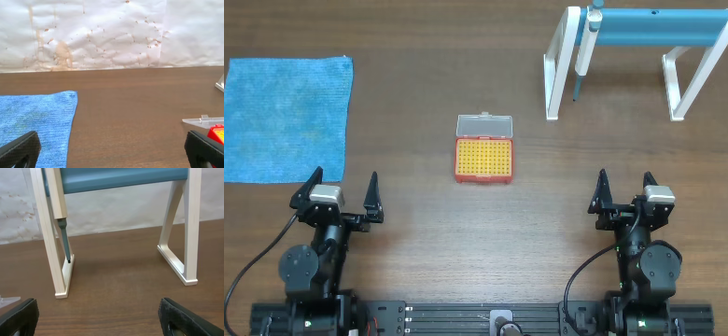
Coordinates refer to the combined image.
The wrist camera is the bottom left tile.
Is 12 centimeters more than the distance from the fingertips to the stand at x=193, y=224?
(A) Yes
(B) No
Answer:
B
